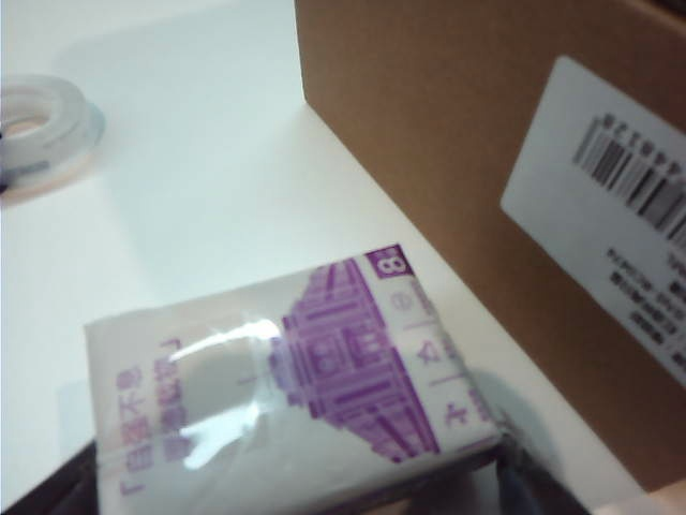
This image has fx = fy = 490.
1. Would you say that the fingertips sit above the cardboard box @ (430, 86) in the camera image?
no
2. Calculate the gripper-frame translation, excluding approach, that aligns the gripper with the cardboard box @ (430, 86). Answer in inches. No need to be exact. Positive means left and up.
(-1, +2)
